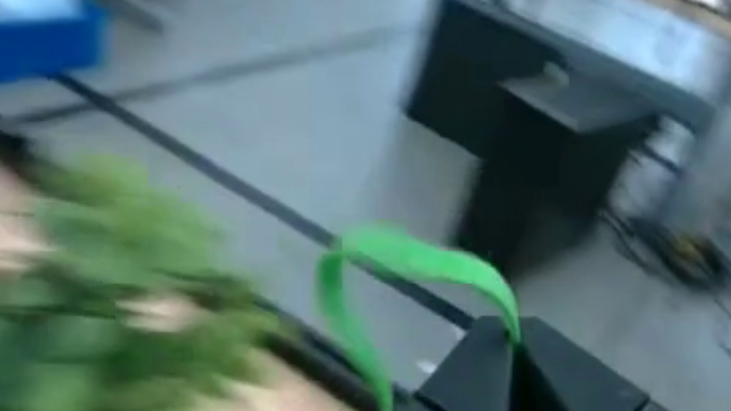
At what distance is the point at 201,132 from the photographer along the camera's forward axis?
223.2cm

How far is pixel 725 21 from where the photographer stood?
6.625ft

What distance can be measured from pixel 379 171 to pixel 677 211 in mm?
1206

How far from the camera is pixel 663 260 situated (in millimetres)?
2303

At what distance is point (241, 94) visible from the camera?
252.8 cm

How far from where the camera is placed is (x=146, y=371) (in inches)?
9.06

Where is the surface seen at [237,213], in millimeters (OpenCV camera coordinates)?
(-357, 26, 1931)

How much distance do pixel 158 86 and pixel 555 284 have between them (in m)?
1.54

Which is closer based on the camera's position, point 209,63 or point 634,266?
point 634,266

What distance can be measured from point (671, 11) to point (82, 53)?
6.418ft

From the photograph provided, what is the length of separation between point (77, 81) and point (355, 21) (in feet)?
5.22

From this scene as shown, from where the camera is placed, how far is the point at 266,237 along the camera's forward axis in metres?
1.86

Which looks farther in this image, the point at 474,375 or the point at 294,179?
the point at 294,179

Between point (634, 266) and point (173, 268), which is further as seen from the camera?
point (634, 266)

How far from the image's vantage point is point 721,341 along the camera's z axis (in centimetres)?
197.0

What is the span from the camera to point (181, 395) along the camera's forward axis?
0.782ft

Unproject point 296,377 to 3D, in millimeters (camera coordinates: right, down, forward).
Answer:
(-40, 103, 395)
